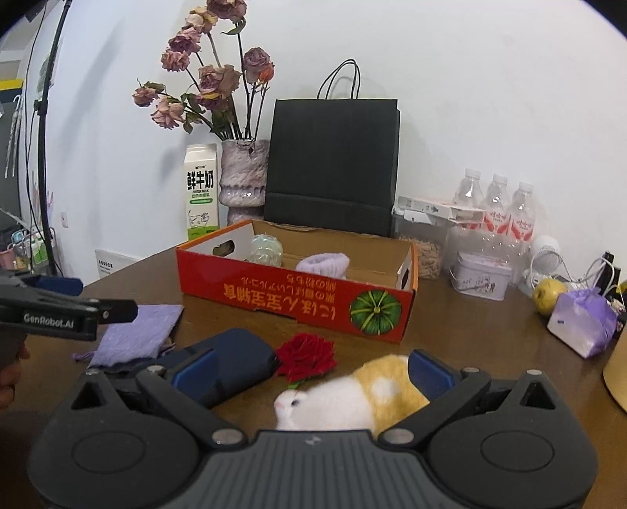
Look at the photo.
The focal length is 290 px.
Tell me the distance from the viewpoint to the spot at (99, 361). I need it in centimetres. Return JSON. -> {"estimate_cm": 23.5}
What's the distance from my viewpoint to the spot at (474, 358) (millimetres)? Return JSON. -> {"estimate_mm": 306}
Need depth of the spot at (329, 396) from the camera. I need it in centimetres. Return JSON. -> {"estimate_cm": 18.7}
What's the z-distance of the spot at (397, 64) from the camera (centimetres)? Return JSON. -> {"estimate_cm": 48.0}
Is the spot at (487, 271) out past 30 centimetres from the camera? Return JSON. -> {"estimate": true}
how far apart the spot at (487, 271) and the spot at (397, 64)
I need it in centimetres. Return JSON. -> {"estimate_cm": 47.0}
